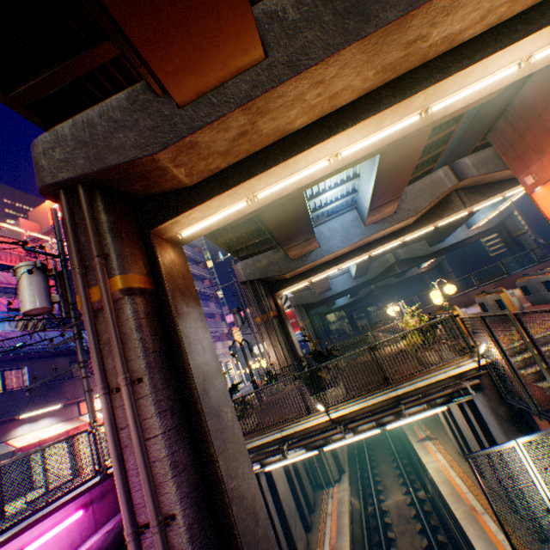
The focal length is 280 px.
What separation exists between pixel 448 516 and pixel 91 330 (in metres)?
16.0

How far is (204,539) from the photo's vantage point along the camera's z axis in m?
5.14

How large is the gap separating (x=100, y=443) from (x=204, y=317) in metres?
4.07

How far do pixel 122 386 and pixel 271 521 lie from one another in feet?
30.7

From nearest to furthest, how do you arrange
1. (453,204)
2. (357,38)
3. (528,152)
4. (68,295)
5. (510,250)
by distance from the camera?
(357,38) → (68,295) → (528,152) → (453,204) → (510,250)

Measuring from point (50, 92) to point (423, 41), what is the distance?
27.0ft

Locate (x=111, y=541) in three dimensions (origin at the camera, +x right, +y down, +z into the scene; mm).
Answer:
(-3344, 5450, 5617)

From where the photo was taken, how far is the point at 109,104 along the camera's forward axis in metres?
6.54

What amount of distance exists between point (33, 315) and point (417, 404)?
1224 centimetres

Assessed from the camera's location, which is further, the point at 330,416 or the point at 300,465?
the point at 300,465

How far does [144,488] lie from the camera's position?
4.93 meters

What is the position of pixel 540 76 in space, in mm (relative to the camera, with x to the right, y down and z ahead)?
(11162, -8340, 11578)

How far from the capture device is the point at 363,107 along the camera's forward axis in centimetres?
656

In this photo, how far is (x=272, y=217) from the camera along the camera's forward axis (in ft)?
41.1

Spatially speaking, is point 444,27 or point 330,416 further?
point 330,416

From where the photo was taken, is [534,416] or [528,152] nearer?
[534,416]

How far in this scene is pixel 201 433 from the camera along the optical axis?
603 cm

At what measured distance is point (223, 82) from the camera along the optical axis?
5910mm

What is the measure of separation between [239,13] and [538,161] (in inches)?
622

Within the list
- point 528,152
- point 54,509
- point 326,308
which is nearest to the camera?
point 54,509

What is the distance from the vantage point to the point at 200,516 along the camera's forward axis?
5.27m

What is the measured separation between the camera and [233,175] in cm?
705

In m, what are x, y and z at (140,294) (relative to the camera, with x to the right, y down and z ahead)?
(-3.14, 0.45, 6.42)
